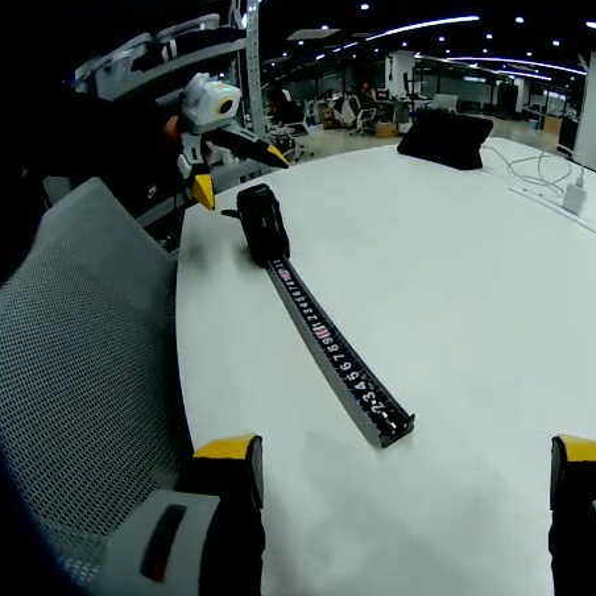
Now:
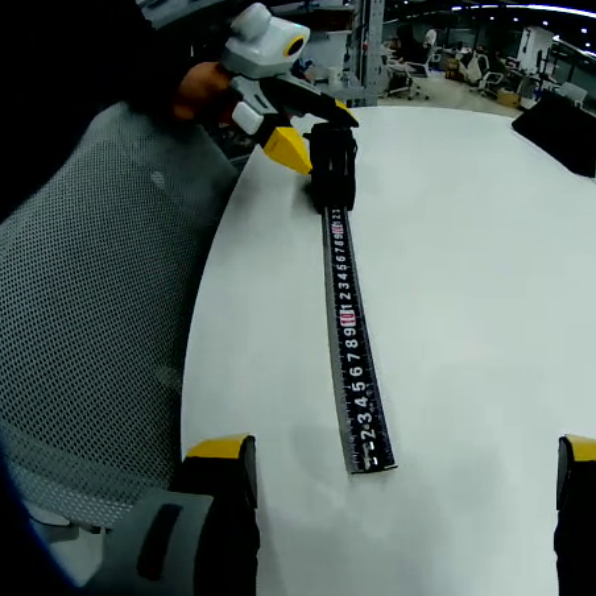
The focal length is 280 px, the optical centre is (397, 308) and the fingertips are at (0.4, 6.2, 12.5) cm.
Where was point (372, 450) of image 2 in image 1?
[387, 418]
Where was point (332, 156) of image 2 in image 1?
[263, 213]
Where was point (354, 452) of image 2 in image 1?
[373, 425]
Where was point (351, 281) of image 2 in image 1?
[312, 306]
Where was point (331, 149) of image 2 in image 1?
[260, 209]
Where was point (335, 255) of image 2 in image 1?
[291, 291]
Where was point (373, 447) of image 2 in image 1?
[387, 415]
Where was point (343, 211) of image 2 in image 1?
[283, 259]
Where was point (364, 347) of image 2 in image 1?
[344, 346]
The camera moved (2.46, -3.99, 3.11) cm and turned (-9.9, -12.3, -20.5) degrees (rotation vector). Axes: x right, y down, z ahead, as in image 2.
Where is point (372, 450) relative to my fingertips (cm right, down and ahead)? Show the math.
Same point in image 1: (387, 418)
Lens distortion: too large to triangulate
Estimated depth ≈ 13.9 cm
Right of the camera ≈ -1.4 cm
Down from the camera ≈ 7.8 cm
From the fingertips = (right, down, depth) − fingertips = (-1.4, 7.8, 13.9) − (0.4, 6.2, 12.5) = (-1.8, 1.6, 1.4) cm
Between the fingers? maybe
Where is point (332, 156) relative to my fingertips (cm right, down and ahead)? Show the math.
Same point in image 1: (263, 213)
Lens distortion: too large to triangulate
Estimated depth ≈ 23.5 cm
Right of the camera ≈ -6.2 cm
Down from the camera ≈ -14.6 cm
From the fingertips = (right, down, depth) − fingertips = (-6.2, -14.6, 23.5) − (0.4, 6.2, 12.5) = (-6.6, -20.8, 11.0) cm
Between the fingers? no
